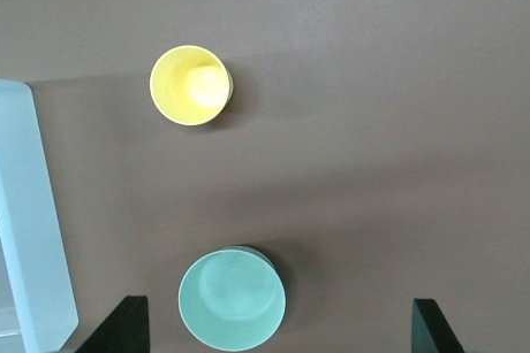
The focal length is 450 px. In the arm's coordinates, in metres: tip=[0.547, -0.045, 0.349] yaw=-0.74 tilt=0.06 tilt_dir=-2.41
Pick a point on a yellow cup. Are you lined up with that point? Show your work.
Yellow cup: at (190, 83)
Spot straight below the gripper: (304, 145)
Gap right in the picture ≈ -0.128 m
Gap up in the picture ≈ 0.074 m
Picture right, in the arm's axes = (cos(yaw), sin(yaw)) = (cos(-0.74), sin(-0.74)) = (0.738, -0.674)
Picture up, in the arm's axes = (-sin(yaw), cos(yaw)) = (0.674, 0.738)
Move = gap right × picture right + gap up × picture up = -0.128 × (0.738, -0.674) + 0.074 × (0.674, 0.738) = (-0.045, 0.141) m
Goal = tip + move = (0.547, -0.045) + (-0.045, 0.141) = (0.502, 0.096) m
Length of the move = √((-0.045)² + 0.141²) = 0.148 m
Lined up (within 0.02 m)? 0.148 ≥ 0.02, so no
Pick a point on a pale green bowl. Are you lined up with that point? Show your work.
Pale green bowl: at (232, 290)
Spot straight below the gripper: (304, 145)
Gap right in the picture ≈ -0.091 m
Gap up in the picture ≈ -0.176 m
Picture right, in the arm's axes = (cos(yaw), sin(yaw)) = (cos(-0.74), sin(-0.74)) = (0.738, -0.674)
Picture up, in the arm's axes = (-sin(yaw), cos(yaw)) = (0.674, 0.738)
Move = gap right × picture right + gap up × picture up = -0.091 × (0.738, -0.674) + (-0.176) × (0.674, 0.738) = (-0.186, -0.069) m
Goal = tip + move = (0.547, -0.045) + (-0.186, -0.069) = (0.361, -0.114) m
Length of the move = √((-0.186)² + (-0.069)²) = 0.198 m
Lined up (within 0.02 m)? 0.198 ≥ 0.02, so no
